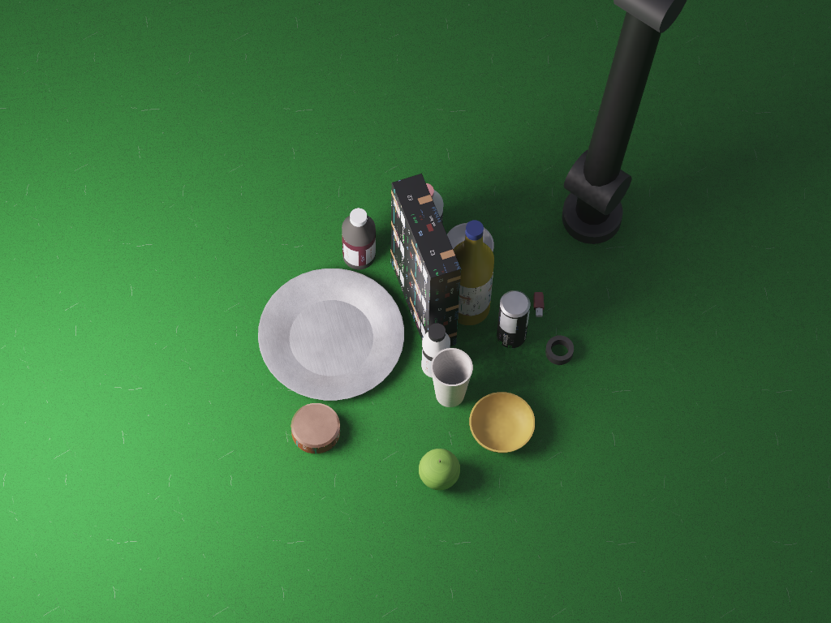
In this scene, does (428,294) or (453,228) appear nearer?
(428,294)

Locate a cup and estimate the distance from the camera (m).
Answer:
(451, 375), 4.183 m

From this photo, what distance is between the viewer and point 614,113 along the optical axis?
4014 mm

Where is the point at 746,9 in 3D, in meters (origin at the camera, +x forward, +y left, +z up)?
(4.555, -0.634, 0.580)

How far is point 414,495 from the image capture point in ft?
13.484

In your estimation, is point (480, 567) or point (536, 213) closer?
point (480, 567)

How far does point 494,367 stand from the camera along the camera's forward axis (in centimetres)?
421.8

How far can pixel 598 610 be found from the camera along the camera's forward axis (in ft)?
13.198

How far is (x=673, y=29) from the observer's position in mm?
4533

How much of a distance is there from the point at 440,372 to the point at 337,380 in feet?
0.609

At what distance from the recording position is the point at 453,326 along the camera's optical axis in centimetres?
416.2

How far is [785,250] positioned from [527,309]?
532mm

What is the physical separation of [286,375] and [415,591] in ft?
1.494

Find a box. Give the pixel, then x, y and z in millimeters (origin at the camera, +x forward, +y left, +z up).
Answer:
(424, 257), at (3976, -14, 90)

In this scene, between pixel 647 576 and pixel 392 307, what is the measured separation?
66.2 cm

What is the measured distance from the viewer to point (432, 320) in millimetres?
4110

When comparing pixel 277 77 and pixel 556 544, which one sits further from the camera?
pixel 277 77

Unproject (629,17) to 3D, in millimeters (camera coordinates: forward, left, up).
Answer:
(3827, -344, 474)

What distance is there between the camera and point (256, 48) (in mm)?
4502
